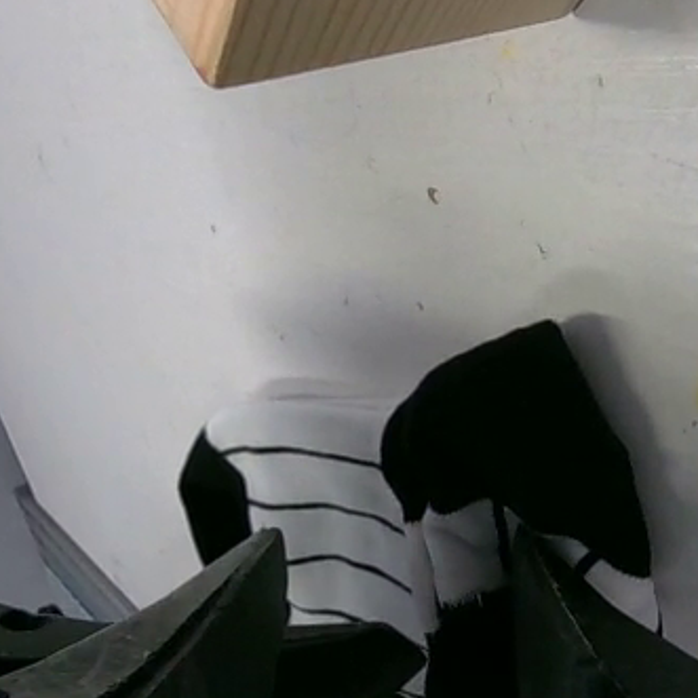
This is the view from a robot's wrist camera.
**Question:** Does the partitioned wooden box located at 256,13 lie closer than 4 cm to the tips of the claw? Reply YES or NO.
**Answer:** NO

